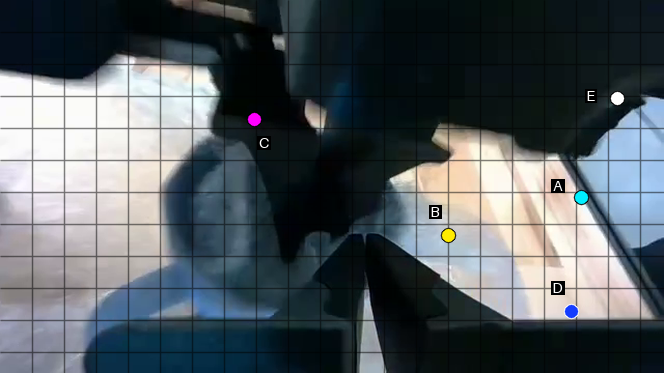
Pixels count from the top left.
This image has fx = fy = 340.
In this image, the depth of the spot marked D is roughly 9.5 in.
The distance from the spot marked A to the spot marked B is 6.8 in.
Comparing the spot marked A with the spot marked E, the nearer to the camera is the spot marked E.
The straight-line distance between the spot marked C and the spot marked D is 10.5 in.
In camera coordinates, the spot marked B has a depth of 10.3 in.
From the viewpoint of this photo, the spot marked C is 3.6 in away.
